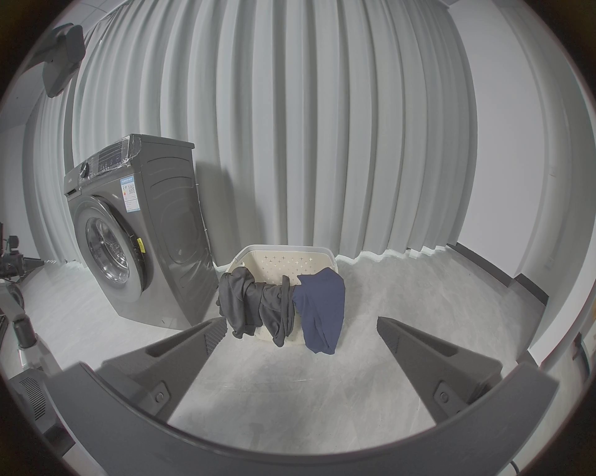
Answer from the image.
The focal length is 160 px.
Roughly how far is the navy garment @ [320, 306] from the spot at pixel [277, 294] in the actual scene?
about 13.1 cm

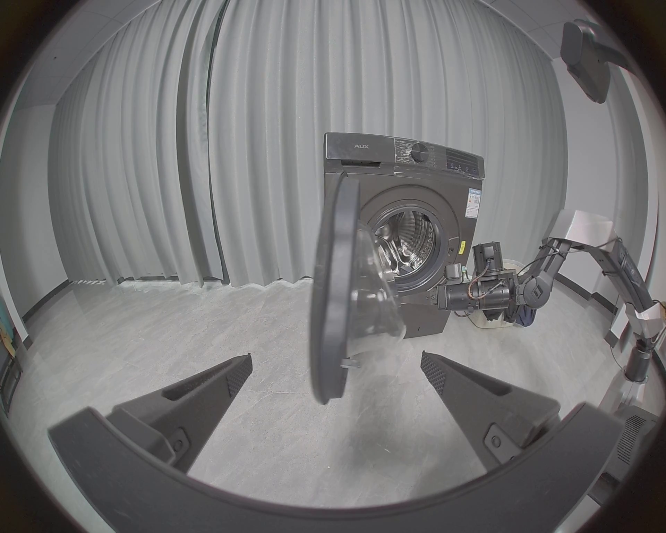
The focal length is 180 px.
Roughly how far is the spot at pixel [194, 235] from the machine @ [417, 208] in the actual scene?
about 130.5 cm

